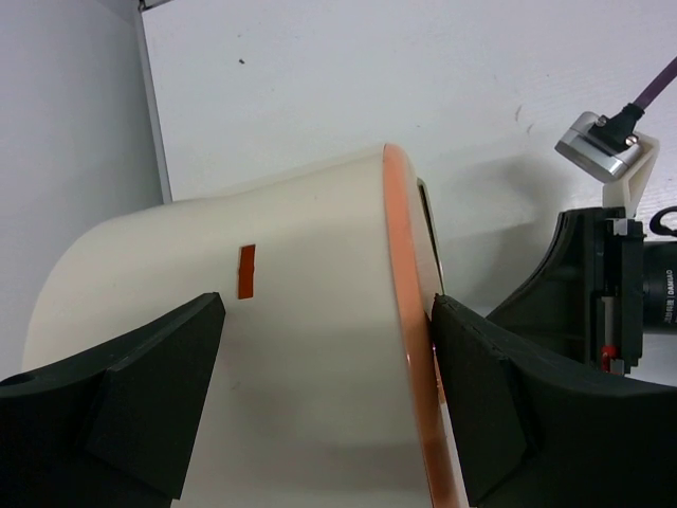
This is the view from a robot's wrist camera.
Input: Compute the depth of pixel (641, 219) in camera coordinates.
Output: 0.331 m
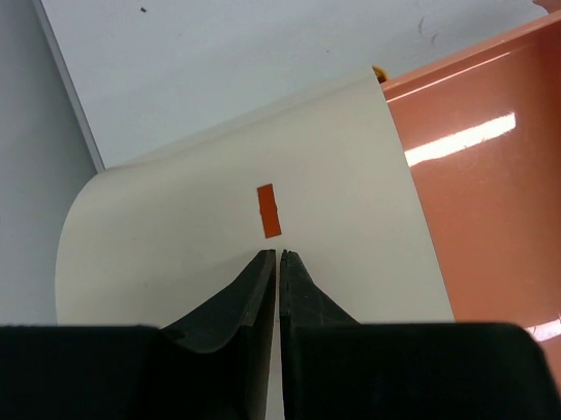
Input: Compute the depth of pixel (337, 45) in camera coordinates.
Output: 0.373 m
